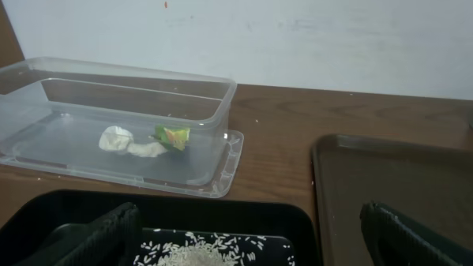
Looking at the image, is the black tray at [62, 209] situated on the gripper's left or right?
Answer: Should be left.
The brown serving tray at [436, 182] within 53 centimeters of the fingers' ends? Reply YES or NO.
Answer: YES
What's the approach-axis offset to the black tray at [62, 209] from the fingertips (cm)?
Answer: It's 12.3 centimeters.
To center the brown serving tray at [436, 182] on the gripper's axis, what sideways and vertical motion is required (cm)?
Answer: You'd move 26.1 centimeters to the right and 15.7 centimeters down.
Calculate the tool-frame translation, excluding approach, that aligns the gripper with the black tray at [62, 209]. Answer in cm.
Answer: The sideways and vertical offset from the gripper's axis to the black tray at [62, 209] is 19.1 centimeters to the left and 12.0 centimeters down.
